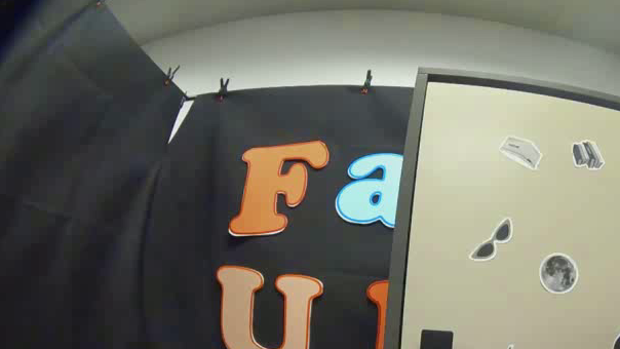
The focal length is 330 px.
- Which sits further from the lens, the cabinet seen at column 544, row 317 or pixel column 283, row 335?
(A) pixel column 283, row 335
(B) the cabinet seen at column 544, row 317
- A
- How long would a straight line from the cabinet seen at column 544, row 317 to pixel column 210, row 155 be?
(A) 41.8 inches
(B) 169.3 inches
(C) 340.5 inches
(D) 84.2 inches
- A
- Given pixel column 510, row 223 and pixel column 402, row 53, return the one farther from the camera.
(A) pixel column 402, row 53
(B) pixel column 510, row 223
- A
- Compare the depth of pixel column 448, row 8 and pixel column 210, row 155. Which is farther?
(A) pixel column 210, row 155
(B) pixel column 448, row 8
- B
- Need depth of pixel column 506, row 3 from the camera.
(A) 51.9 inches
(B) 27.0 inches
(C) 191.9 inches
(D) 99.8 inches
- A
